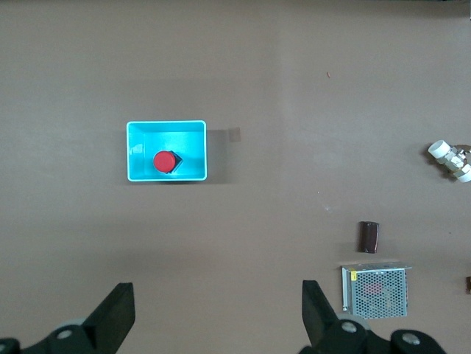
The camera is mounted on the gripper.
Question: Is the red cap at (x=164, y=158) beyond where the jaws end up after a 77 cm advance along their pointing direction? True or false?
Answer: False

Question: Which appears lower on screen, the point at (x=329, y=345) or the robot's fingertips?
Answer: The point at (x=329, y=345)

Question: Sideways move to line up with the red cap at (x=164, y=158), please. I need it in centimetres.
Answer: 12.0 cm to the left

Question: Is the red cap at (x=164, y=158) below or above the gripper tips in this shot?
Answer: Above

